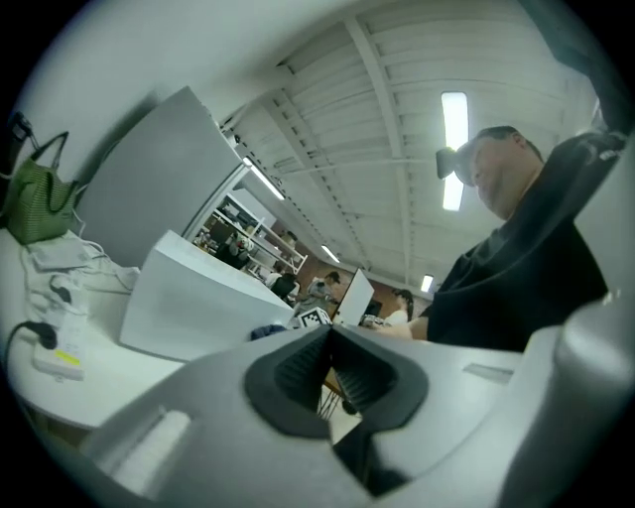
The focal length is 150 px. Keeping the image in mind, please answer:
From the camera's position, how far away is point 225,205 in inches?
115.40

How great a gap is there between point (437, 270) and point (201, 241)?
4847 millimetres

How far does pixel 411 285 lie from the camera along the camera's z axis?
441.5 cm

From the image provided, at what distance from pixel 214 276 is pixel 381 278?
15.764 ft

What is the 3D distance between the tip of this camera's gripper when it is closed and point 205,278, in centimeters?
31.5

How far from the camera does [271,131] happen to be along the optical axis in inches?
80.25

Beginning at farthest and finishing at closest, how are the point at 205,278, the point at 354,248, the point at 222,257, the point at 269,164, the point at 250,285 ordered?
1. the point at 354,248
2. the point at 269,164
3. the point at 222,257
4. the point at 250,285
5. the point at 205,278

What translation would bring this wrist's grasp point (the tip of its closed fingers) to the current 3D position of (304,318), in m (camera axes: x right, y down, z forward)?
(-0.066, 0.149, 0.318)

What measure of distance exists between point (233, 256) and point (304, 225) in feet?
8.996

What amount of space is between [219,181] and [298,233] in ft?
12.634

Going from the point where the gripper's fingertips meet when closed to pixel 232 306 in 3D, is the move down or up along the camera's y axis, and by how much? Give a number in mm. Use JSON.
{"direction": "down", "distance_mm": 85}

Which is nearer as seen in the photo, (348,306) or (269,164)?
(348,306)

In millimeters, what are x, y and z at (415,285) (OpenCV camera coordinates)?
(3009, 1094, 4421)

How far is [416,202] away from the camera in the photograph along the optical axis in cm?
194.5

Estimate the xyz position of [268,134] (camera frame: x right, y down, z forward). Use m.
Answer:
(-0.952, -2.042, 2.125)

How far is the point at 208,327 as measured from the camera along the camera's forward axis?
296 millimetres

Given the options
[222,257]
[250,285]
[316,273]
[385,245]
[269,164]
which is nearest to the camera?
[250,285]

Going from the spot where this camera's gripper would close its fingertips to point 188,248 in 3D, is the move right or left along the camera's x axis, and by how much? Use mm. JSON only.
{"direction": "left", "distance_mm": 423}

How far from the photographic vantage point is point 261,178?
8.745ft

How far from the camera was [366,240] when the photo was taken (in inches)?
147.12

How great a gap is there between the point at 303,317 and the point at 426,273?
4.115 m

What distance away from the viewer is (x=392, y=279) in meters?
4.506

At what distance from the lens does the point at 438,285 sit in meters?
3.481

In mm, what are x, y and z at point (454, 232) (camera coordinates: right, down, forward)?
(2078, -306, 1918)

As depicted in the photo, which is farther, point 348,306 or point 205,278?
point 348,306

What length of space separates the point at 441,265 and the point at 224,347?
380.6 centimetres
